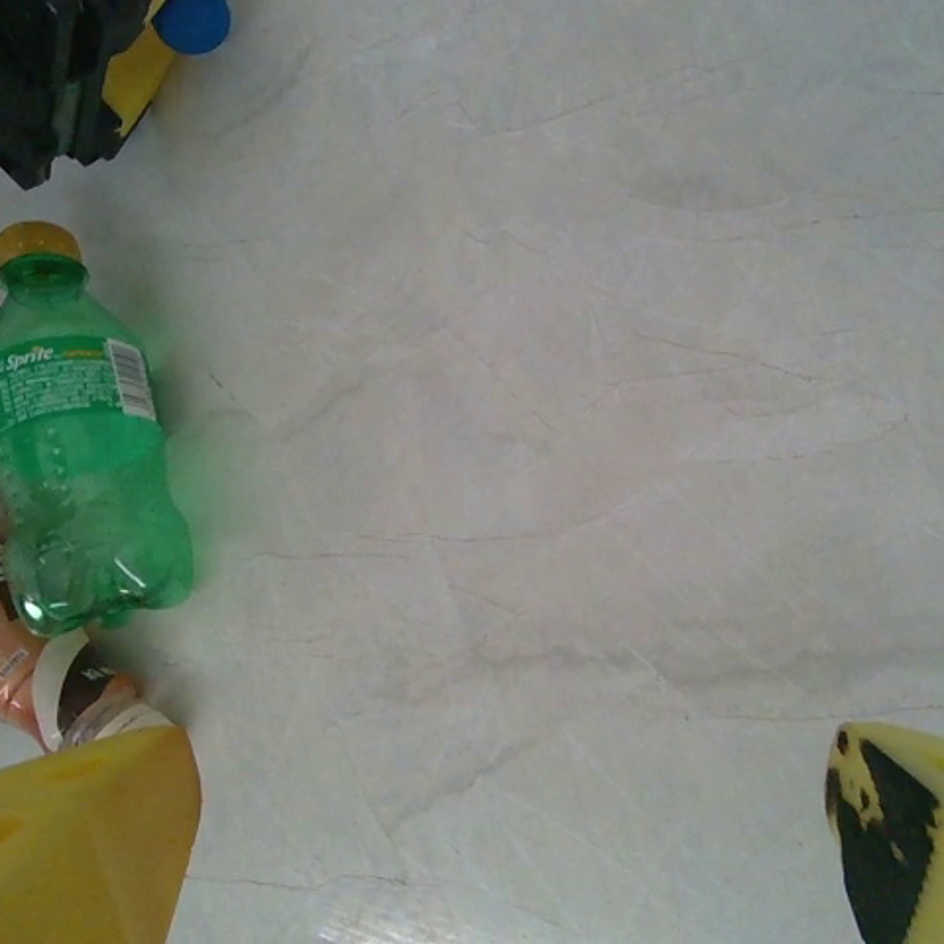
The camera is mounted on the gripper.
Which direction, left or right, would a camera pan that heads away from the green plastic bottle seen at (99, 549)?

Right.

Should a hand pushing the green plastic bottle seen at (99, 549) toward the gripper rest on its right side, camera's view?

No.

